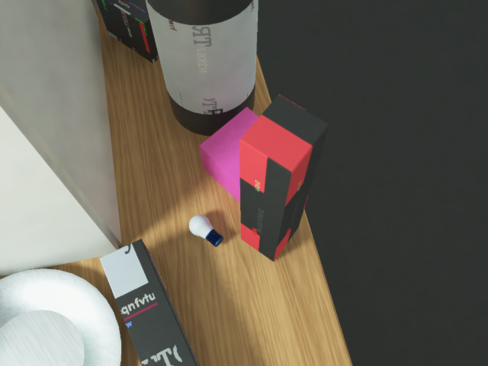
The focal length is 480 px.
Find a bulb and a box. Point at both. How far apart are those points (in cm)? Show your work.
Bulb: at (205, 229), depth ≈ 42.4 cm
Box: at (277, 173), depth ≈ 27.7 cm
Gap across the image ≈ 7.1 cm
Depth gap = 42.4 − 27.7 = 14.7 cm
Straight-line distance = √(gap across the image² + depth gap²) = √(7.1² + 14.7²) = 16.3 cm
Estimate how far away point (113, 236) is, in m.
0.413
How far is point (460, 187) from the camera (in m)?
1.149
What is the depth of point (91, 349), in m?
0.390
